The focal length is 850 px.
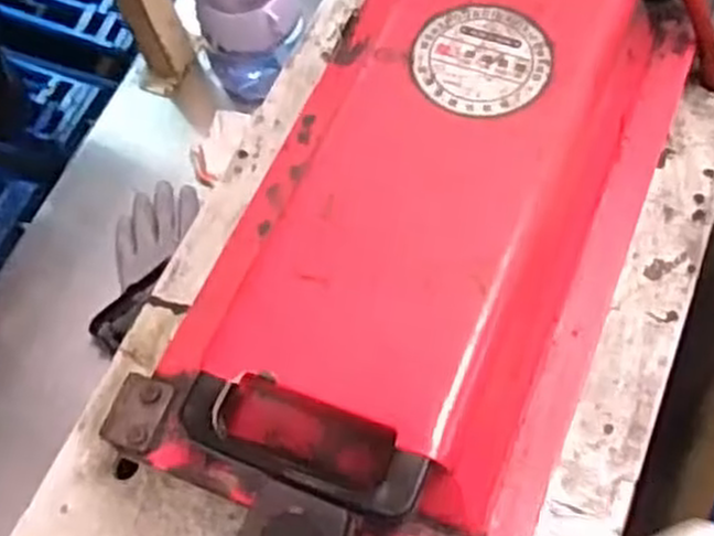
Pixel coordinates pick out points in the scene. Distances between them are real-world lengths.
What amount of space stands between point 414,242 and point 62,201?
0.50m

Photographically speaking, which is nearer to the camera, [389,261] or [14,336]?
[389,261]

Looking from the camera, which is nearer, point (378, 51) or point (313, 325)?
point (313, 325)

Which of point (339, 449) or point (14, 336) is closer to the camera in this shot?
point (339, 449)

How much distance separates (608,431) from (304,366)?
0.24 metres

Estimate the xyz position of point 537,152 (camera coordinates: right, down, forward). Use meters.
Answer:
(0.121, -0.077, 0.561)

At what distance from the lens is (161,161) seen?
90.1cm

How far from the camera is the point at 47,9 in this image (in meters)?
1.27

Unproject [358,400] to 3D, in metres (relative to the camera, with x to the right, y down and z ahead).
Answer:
(0.002, 0.078, 0.501)

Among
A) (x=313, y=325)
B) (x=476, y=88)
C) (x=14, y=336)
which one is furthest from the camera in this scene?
(x=14, y=336)

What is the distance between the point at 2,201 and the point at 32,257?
0.10 meters

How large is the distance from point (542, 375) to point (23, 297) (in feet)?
1.78

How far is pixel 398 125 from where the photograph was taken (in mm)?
572

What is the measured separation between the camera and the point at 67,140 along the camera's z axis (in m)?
0.97

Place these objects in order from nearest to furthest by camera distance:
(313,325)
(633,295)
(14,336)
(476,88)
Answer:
(313,325) < (476,88) < (633,295) < (14,336)

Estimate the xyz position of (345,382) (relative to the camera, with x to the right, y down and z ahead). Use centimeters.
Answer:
(-0.5, 6.7, 50.7)

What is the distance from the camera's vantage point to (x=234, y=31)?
87.0 cm

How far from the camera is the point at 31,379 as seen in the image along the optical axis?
0.82 m

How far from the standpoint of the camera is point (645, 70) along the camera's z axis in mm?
677

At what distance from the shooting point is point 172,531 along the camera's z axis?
612mm

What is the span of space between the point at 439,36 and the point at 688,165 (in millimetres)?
252

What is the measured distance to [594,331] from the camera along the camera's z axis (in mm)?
596

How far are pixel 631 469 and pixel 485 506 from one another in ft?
0.41
